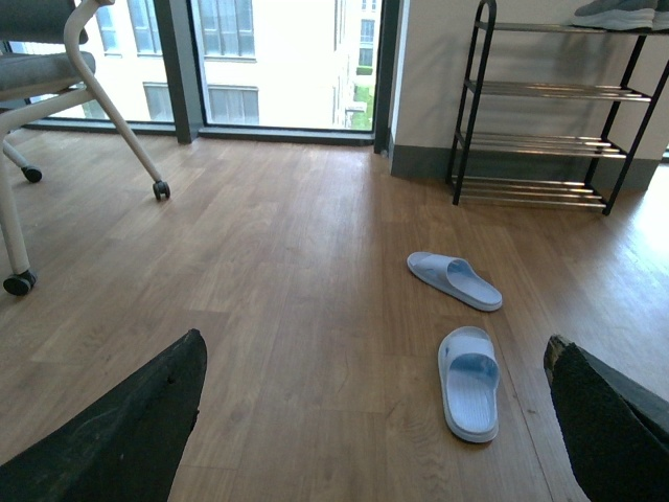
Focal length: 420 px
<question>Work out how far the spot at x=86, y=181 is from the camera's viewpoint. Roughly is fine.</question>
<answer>About 57 in from the camera.</answer>
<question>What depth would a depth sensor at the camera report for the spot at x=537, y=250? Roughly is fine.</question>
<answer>43 in from the camera.</answer>
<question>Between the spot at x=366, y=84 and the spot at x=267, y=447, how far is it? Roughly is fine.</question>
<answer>That's roughly 69 in.</answer>
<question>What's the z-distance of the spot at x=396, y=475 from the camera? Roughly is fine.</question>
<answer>It's roughly 23 in from the lens.</answer>
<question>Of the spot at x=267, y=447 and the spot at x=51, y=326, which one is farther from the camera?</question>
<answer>The spot at x=51, y=326 is more distant.</answer>
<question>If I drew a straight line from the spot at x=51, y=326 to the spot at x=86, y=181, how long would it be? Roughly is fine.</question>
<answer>Roughly 32 in in a straight line.</answer>
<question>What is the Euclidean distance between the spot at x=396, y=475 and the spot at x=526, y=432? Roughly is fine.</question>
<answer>The distance is about 22 in.</answer>
